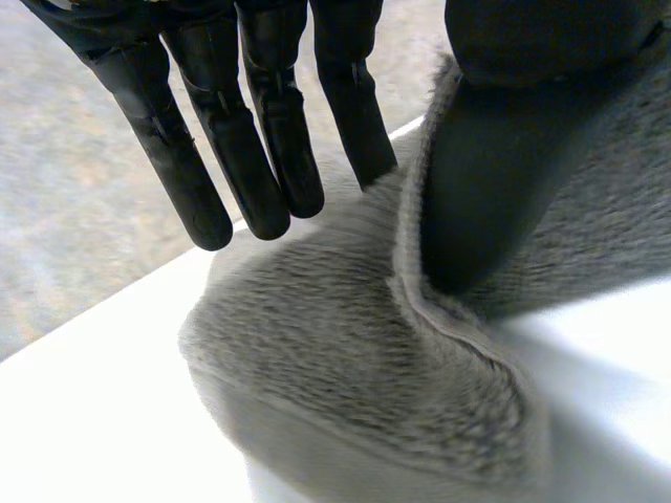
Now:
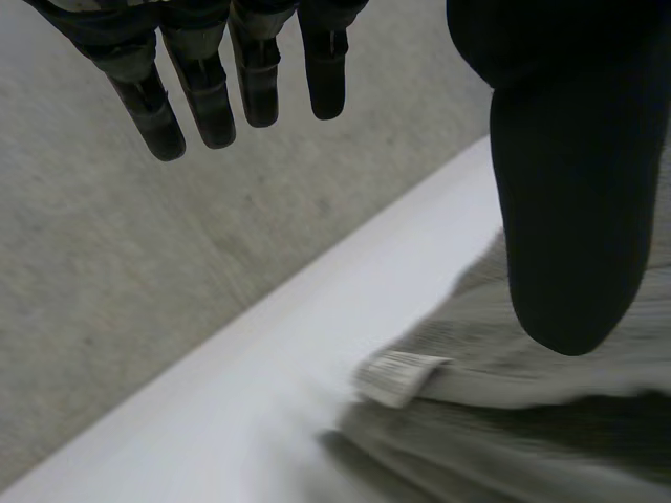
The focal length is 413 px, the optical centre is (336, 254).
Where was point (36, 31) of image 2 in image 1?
out of view
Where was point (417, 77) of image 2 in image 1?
out of view
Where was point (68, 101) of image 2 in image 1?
out of view
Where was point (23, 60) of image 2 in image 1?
out of view
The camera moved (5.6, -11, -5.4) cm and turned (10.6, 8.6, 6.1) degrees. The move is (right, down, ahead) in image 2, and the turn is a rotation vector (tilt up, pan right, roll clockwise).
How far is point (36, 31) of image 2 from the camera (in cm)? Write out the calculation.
Match in image 1: out of view, so can't triangulate
Estimated depth ≈ 54.5 cm
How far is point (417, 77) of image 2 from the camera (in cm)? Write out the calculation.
Match in image 1: out of view, so can't triangulate
Estimated depth ≈ 84.9 cm
